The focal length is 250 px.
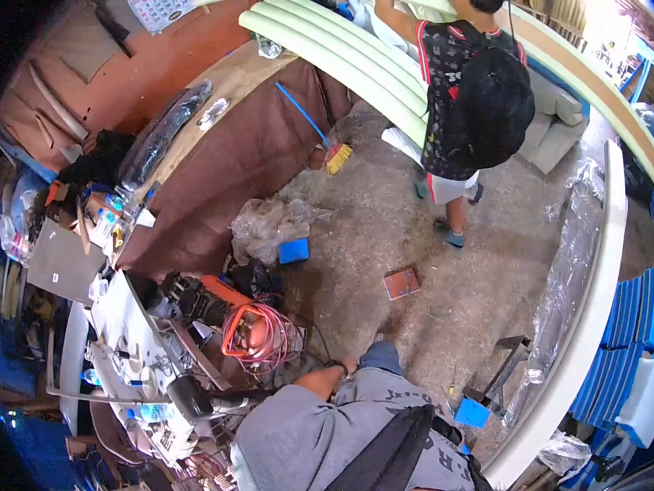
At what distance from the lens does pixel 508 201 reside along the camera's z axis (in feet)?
4.746

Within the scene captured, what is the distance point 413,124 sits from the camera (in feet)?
4.578

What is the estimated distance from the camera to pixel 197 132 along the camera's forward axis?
51.13 inches

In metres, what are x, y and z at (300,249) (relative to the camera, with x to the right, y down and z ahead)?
(-0.174, 0.027, 1.658)

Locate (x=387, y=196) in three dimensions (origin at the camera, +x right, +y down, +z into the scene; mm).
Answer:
(425, -352, 1718)

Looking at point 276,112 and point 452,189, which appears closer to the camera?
point 452,189

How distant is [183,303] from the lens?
3.504ft

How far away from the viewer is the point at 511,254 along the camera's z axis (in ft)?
4.410

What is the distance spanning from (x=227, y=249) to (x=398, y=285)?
1260 millimetres

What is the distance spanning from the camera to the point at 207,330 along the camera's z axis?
1.602 m

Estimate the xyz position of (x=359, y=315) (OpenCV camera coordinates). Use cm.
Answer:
(19.1, 41.7, 145.5)

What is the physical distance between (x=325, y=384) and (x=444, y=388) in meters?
1.061

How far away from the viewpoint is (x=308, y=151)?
195.2cm

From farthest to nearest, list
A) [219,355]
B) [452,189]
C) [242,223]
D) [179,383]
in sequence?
[242,223] → [219,355] → [452,189] → [179,383]

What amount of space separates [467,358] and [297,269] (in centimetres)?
121.8

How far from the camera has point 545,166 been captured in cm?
142.5

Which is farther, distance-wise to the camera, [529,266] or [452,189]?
[529,266]

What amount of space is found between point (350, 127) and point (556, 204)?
1916mm

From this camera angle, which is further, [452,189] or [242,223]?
[242,223]

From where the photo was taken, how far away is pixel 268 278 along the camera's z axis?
1693 millimetres

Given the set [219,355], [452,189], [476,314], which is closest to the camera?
[452,189]

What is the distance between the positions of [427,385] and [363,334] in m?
0.493

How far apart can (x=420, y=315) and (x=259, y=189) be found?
1429 mm
